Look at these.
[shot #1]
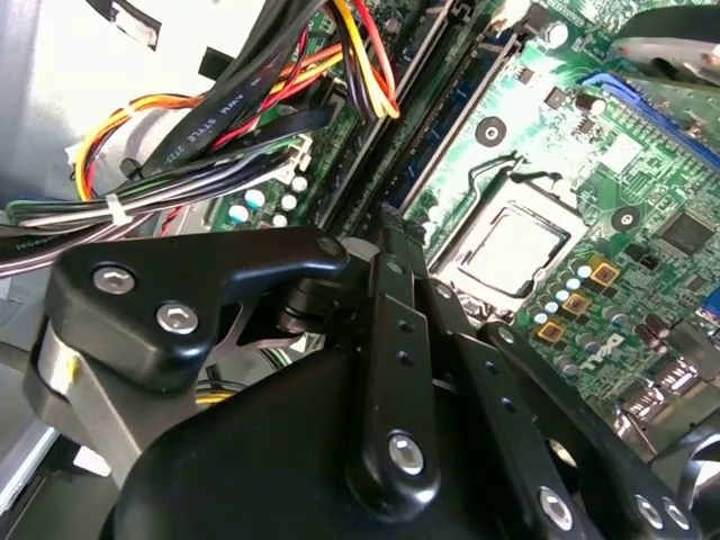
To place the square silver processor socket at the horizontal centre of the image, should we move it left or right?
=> Left.
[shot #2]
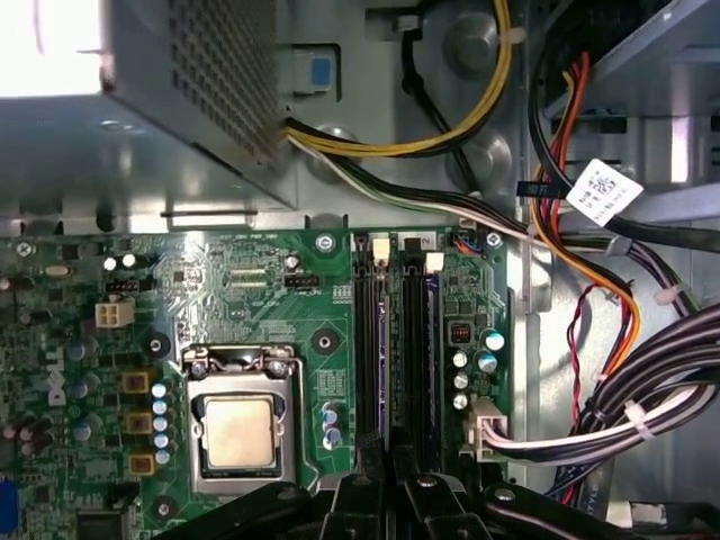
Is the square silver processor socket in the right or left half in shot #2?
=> Left.
